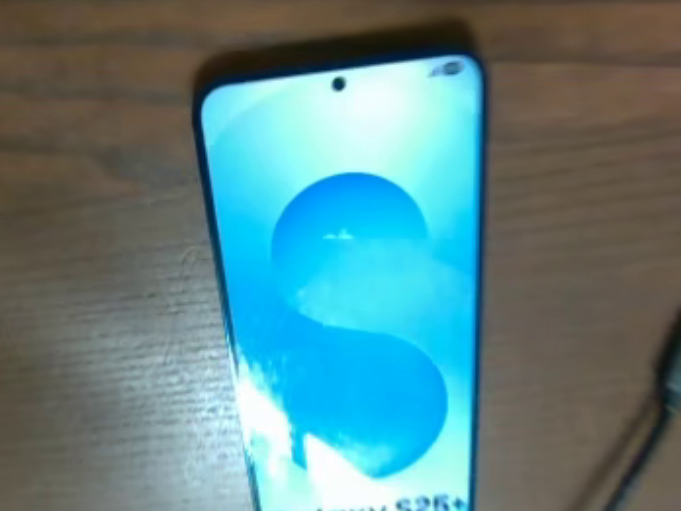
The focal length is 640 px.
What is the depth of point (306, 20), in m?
0.16
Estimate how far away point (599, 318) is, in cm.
20.1
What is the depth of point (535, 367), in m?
0.21
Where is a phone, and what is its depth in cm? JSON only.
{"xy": [337, 145], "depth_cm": 16.8}
